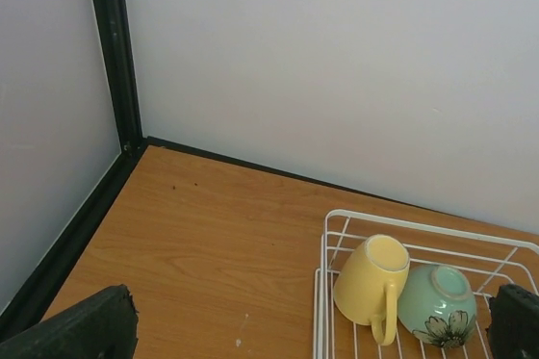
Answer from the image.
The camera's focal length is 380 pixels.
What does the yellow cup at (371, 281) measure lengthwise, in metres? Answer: 0.119 m
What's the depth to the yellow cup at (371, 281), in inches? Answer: 17.3 in
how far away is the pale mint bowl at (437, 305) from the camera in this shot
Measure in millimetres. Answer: 473 mm
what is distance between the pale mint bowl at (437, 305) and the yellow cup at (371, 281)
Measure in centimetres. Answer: 10.5 cm
